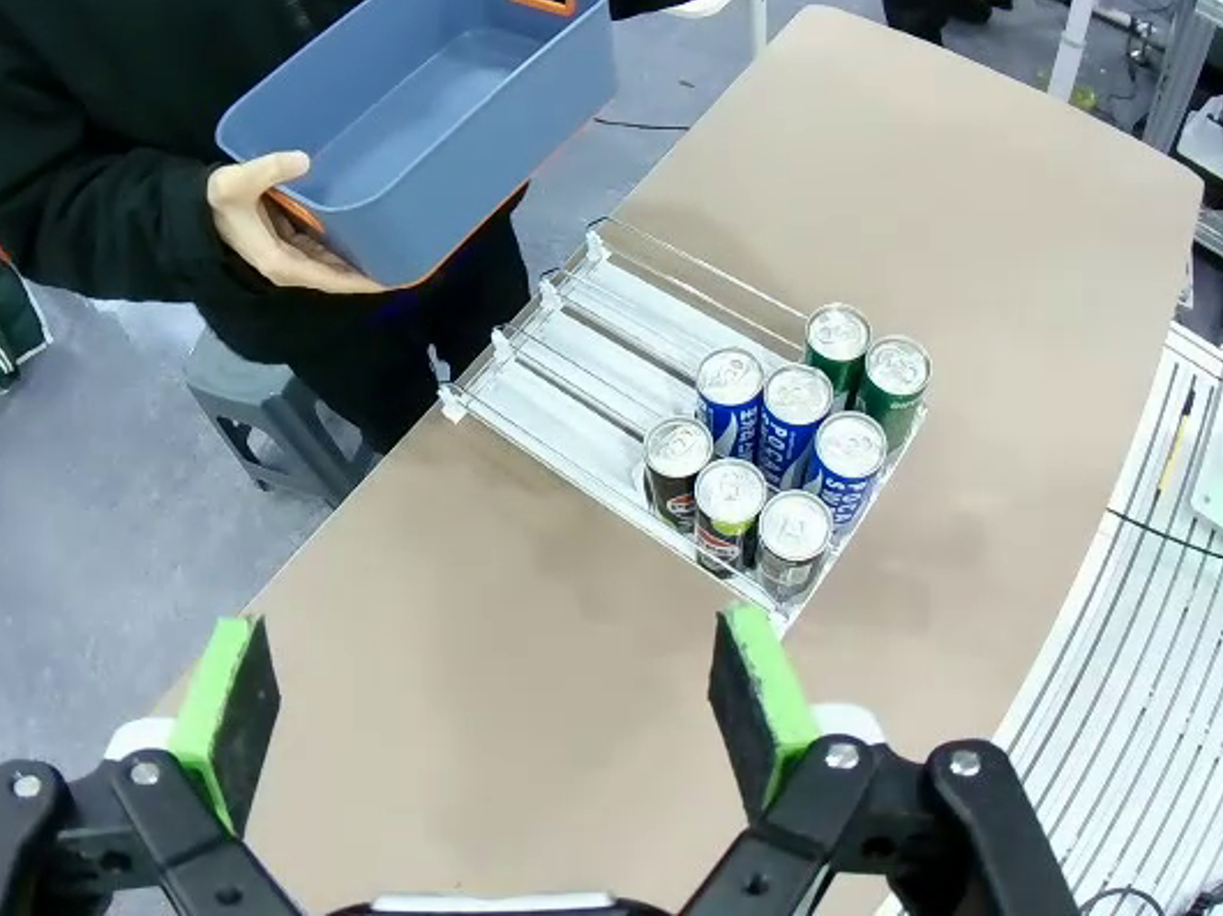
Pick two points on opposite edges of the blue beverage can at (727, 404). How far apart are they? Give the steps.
Real size ~ 4.3 cm
Edge pixels: (702, 404), (760, 404)
Size in the image = 760 - 702 = 58 px
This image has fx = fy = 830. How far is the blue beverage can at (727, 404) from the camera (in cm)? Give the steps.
Distance from the camera = focal length * real size / size in the image = 830 * 4.3 / 58 = 61.5 cm
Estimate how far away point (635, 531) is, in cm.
69.8
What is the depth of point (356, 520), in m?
0.76
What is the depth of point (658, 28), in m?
2.41
